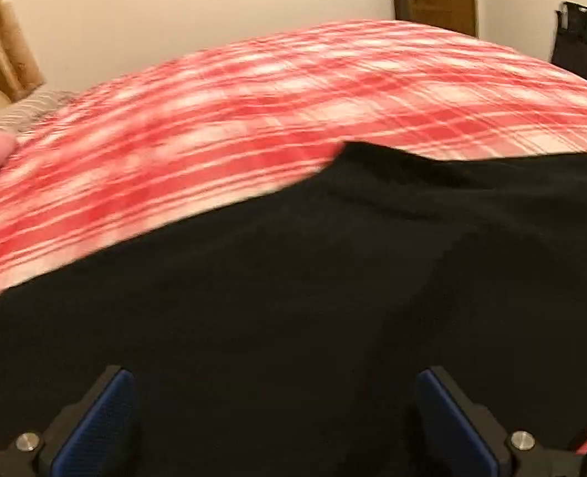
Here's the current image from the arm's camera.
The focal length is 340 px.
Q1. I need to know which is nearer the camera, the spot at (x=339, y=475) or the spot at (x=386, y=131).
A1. spot at (x=339, y=475)

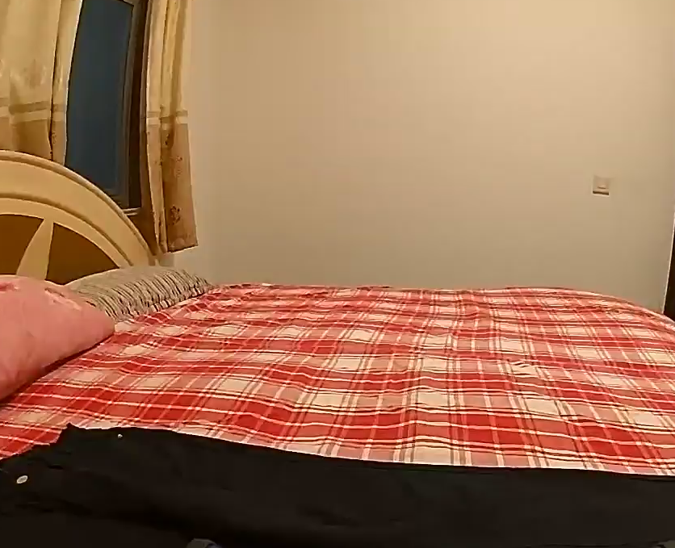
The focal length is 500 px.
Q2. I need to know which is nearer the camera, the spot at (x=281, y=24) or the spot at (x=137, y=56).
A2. spot at (x=137, y=56)

